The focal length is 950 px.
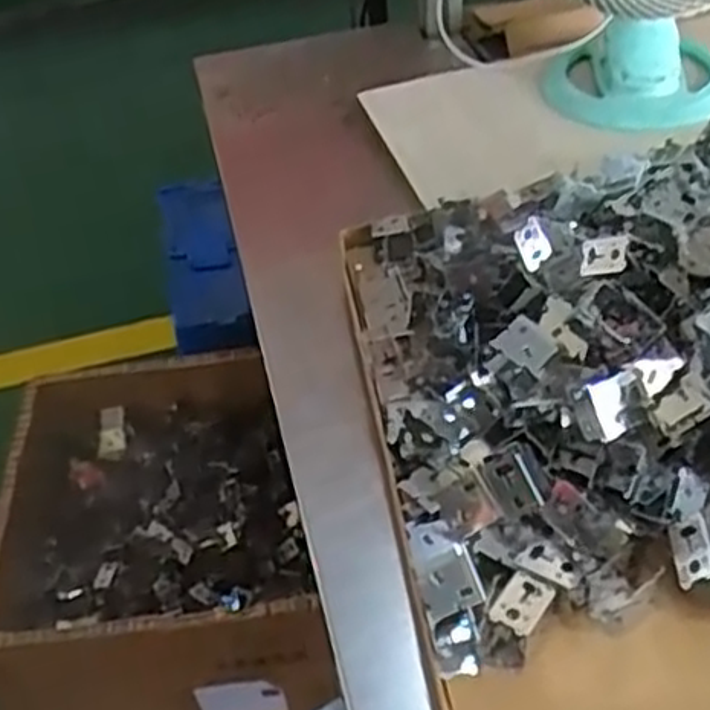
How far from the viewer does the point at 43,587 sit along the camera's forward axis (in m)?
1.207

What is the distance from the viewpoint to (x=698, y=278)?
55.7 cm

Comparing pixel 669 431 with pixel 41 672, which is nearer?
pixel 669 431

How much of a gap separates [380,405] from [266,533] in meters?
0.717

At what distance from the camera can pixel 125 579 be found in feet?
3.815

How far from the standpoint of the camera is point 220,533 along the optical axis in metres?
1.225

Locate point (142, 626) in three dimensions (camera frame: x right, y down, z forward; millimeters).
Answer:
(-230, 293, 1047)

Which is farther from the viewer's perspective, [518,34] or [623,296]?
[518,34]

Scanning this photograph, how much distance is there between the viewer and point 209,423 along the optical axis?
1397 mm

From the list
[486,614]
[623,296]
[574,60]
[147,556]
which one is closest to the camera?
[486,614]

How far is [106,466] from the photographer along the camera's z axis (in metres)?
1.366

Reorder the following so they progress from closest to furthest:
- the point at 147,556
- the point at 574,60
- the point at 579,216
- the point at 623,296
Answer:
the point at 623,296, the point at 579,216, the point at 574,60, the point at 147,556

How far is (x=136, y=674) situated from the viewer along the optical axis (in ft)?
3.514

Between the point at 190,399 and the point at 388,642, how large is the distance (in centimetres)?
89.8

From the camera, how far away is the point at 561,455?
0.556 m

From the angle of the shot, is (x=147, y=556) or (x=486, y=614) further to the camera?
(x=147, y=556)

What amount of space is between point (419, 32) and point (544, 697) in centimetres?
91.0

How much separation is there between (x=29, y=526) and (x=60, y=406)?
176 mm

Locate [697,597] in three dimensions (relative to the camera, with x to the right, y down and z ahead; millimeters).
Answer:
(174, 123, 492)

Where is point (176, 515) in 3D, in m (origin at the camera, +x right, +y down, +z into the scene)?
(-0.239, 0.213, 1.284)

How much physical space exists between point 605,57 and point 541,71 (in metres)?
0.069

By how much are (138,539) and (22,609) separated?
160mm

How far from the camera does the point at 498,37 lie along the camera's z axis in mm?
1089
